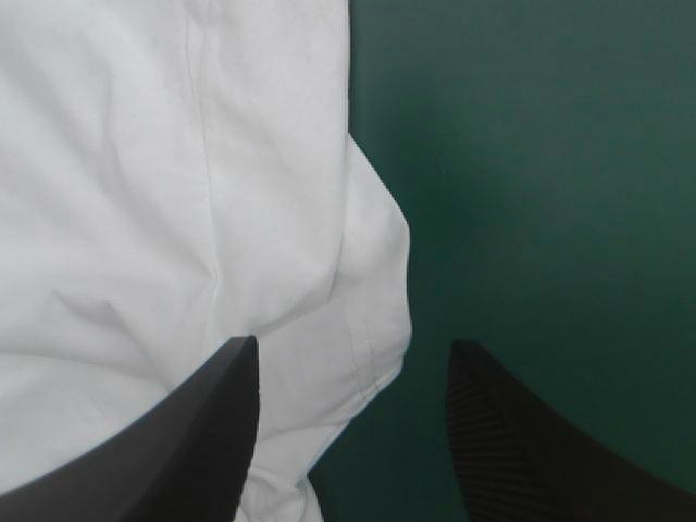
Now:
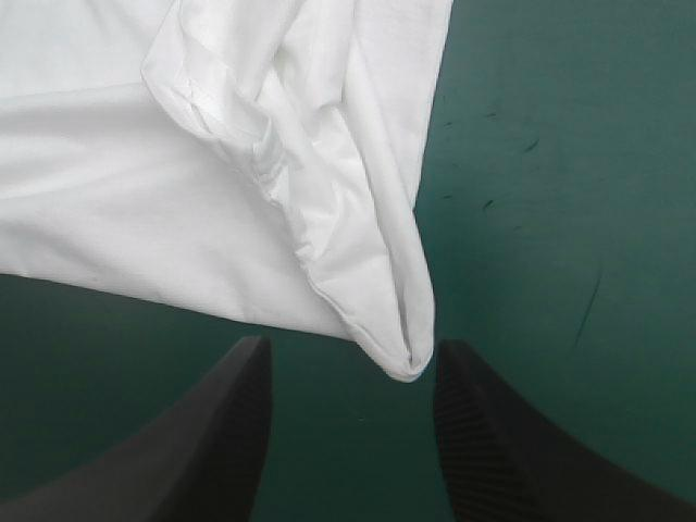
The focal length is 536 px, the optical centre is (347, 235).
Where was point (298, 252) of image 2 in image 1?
hidden
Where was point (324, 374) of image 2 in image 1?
out of view
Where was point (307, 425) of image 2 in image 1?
out of view
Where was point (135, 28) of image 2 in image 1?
out of view
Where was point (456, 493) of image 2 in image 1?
on the gripper
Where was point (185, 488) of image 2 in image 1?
on the gripper
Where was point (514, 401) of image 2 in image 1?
on the gripper
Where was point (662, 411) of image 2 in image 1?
out of view
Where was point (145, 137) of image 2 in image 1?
out of view
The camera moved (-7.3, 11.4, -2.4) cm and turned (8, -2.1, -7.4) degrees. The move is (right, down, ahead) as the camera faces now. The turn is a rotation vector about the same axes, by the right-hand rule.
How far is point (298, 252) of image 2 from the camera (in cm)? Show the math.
Match in image 1: hidden, so can't triangulate
Estimated depth ≈ 26.4 cm
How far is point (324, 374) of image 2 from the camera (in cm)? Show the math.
Match in image 1: out of view, so can't triangulate
Estimated depth ≈ 27.5 cm
